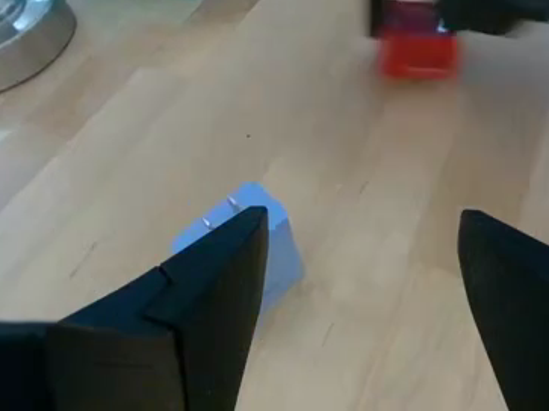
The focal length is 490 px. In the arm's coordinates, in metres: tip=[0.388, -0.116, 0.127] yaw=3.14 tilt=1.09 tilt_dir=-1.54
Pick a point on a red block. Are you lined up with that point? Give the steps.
Red block: pixel (416, 52)
Going straight down, the gripper lands at: (362, 397)
Gap right in the image ≈ 0.046 m
Gap up in the image ≈ 0.191 m
Image right, in the arm's axes = (cos(yaw), sin(yaw)) = (cos(3.14), sin(3.14)) = (-1.000, 0.002)
Image up, in the arm's axes = (-sin(yaw), cos(yaw)) = (-0.002, -1.000)
Move = gap right * image right + gap up * image up = 0.046 * (-1.000, 0.002) + 0.191 * (-0.002, -1.000) = (-0.046, -0.191) m
Target = tip + move = (0.388, -0.116) + (-0.046, -0.191) = (0.342, -0.307) m
Distance to move = sqrt((-0.046)^2 + (-0.191)^2) = 0.196 m
Lined up (within 0.02 m)? 0.196 >= 0.02, so no
